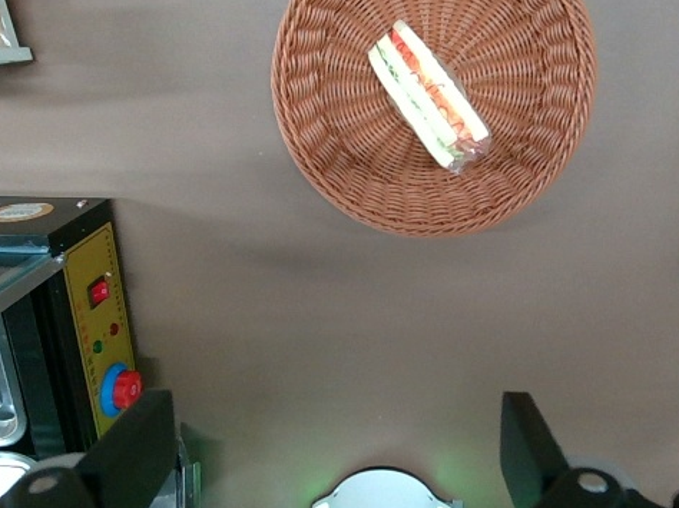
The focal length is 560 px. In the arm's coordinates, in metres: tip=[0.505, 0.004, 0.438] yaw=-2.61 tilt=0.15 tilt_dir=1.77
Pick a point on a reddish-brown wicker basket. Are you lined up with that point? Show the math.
Reddish-brown wicker basket: pixel (335, 30)
Spot straight below the gripper: (389, 147)
Error right in the image ~ -0.050 m
Error up in the image ~ 0.114 m
Image right, in the arm's axes = (cos(yaw), sin(yaw)) = (cos(-2.61), sin(-2.61)) = (-0.862, -0.507)
Image up, in the arm's axes = (-sin(yaw), cos(yaw)) = (0.507, -0.862)
Move = error right * image right + error up * image up = -0.050 * (-0.862, -0.507) + 0.114 * (0.507, -0.862) = (0.101, -0.073) m
Target = tip + move = (0.505, 0.004) + (0.101, -0.073) = (0.606, -0.069) m
Distance to move = sqrt(0.101**2 + (-0.073)**2) = 0.125 m
Lined up (within 0.02 m)? 0.125 >= 0.02, so no
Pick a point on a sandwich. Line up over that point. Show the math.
Sandwich: pixel (431, 95)
Spot straight below the gripper: (389, 147)
Error right in the image ~ 0.039 m
Error up in the image ~ 0.060 m
Image right, in the arm's axes = (cos(yaw), sin(yaw)) = (cos(-2.61), sin(-2.61)) = (-0.862, -0.507)
Image up, in the arm's axes = (-sin(yaw), cos(yaw)) = (0.507, -0.862)
Move = error right * image right + error up * image up = 0.039 * (-0.862, -0.507) + 0.060 * (0.507, -0.862) = (-0.003, -0.071) m
Target = tip + move = (0.505, 0.004) + (-0.003, -0.071) = (0.502, -0.067) m
Distance to move = sqrt((-0.003)**2 + (-0.071)**2) = 0.071 m
Lined up before the move (within 0.02 m)? 0.071 >= 0.02, so no
